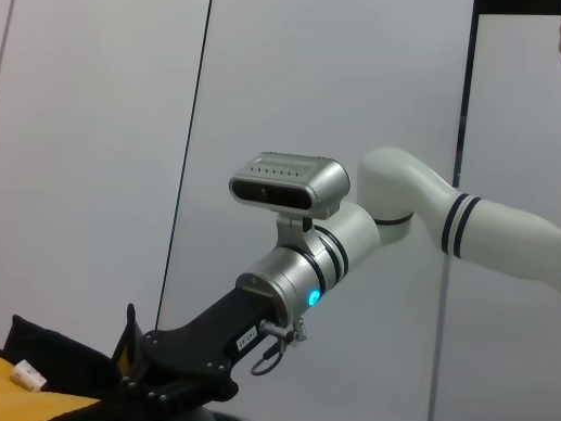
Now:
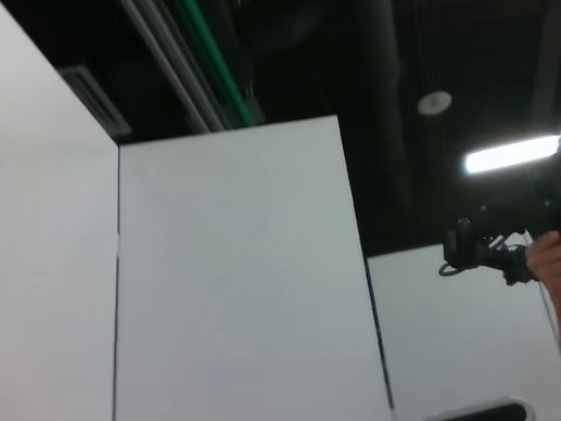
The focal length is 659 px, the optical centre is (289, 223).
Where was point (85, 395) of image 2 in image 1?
[167, 60]
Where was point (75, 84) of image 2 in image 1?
out of view
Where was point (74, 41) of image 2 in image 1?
out of view
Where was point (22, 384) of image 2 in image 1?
[111, 27]
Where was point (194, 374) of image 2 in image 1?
[272, 69]
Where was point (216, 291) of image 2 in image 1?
out of view
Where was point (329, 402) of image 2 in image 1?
[395, 122]
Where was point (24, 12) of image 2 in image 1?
out of view
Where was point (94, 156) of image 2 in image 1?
out of view
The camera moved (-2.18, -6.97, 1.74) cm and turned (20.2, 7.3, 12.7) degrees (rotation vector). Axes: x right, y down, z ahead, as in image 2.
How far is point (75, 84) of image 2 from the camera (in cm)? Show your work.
In image 1: out of view, so can't triangulate
Depth by eye ~ 230.9 cm
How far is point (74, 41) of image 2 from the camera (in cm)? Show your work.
In image 1: out of view, so can't triangulate
Depth by eye ~ 211.5 cm
